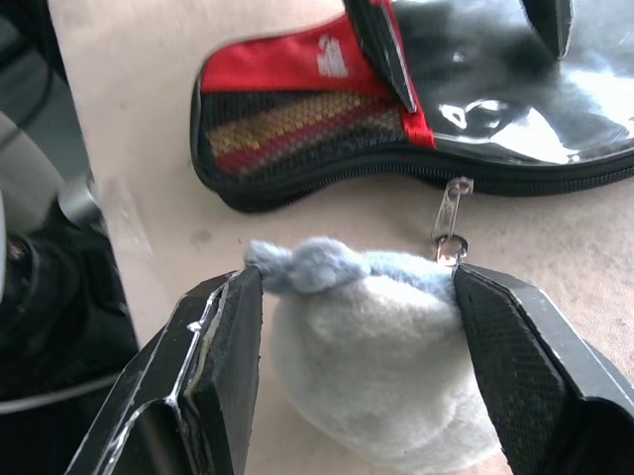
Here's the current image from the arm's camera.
Depth of the case at column 327, row 59 from the viewer? In centimetres, please. Leave out the unit.
Answer:
20.4
camera to the surface at column 360, row 121 distance pls
In centimetres, please. Leave out the unit.
Answer:
18.2
depth of the grey-blue plush charm at column 370, row 345
In centimetres, please. Leave out the unit.
Answer:
9.1
